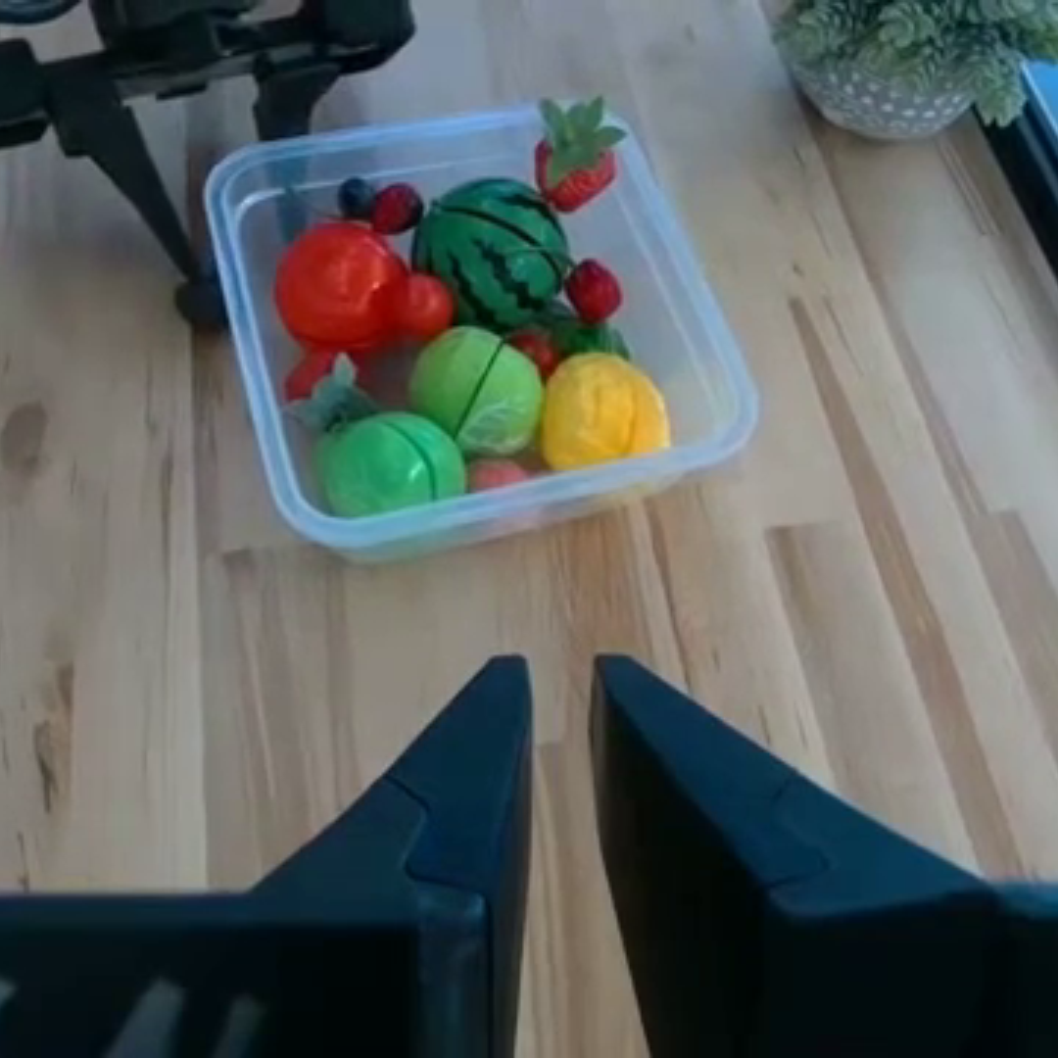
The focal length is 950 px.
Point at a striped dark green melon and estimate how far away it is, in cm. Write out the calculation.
Location: (486, 224)
Edge pixels: (450, 193), (540, 313)
Size in pixels = √((540 − 450)² + (313 − 193)²) = 150 px
Real size ≈ 6.1 cm
Depth = focal length × real size ÷ size in pixels = 950 × 6.1 ÷ 150 = 38.6 cm
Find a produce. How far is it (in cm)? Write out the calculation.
Location: (474, 392)
Edge pixels: (428, 350), (534, 434)
Size in pixels = √((534 − 428)² + (434 − 350)²) = 135 px
Real size ≈ 5.3 cm
Depth = focal length × real size ÷ size in pixels = 950 × 5.3 ÷ 135 = 37.3 cm
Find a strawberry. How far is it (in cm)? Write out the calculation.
Location: (577, 145)
Edge pixels: (580, 104), (580, 207)
Size in pixels = 207 − 104 = 103 px
Real size ≈ 4.0 cm
Depth = focal length × real size ÷ size in pixels = 950 × 4.0 ÷ 103 = 36.9 cm
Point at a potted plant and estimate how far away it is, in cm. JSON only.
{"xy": [897, 60], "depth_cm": 43.5}
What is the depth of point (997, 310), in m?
0.473
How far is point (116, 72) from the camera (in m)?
0.358
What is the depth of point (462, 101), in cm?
50.7
